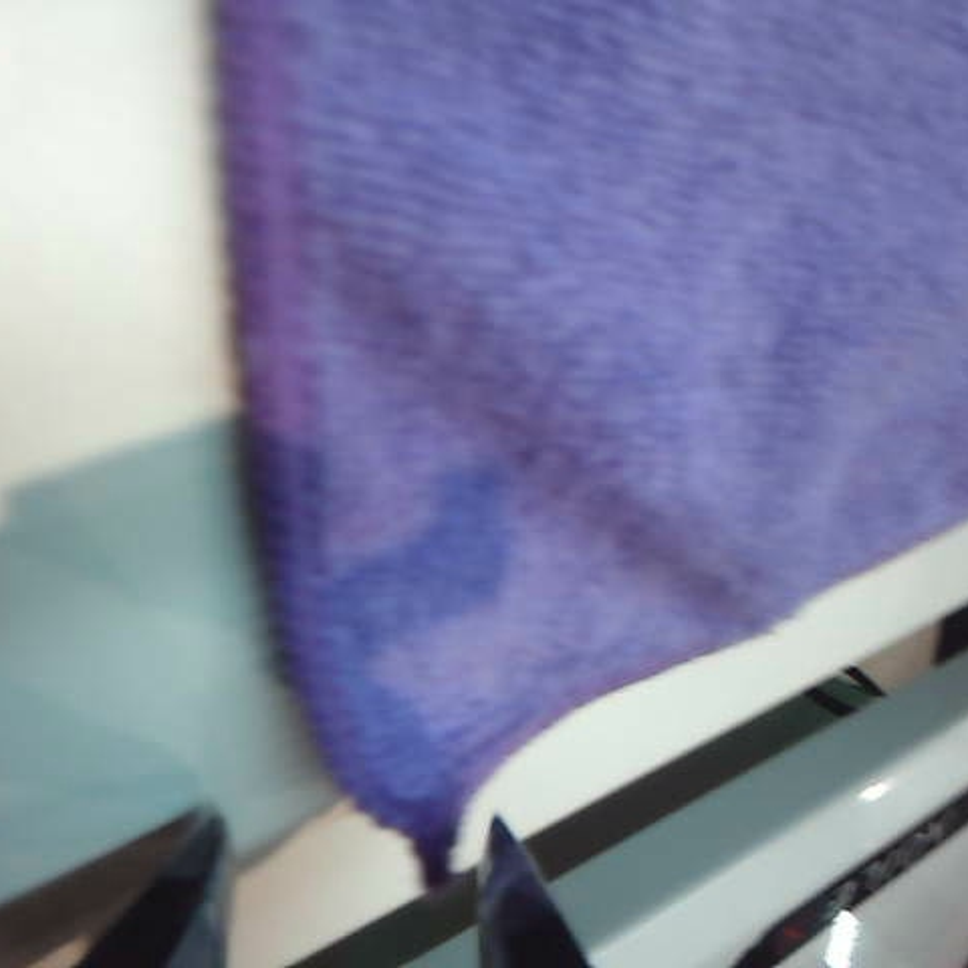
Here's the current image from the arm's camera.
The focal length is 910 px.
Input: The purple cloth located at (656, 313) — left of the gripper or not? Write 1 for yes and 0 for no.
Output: 0
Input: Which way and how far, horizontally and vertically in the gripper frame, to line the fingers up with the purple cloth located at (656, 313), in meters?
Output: right: 0.032 m, up: 0.048 m
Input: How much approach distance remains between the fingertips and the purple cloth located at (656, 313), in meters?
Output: 0.031 m
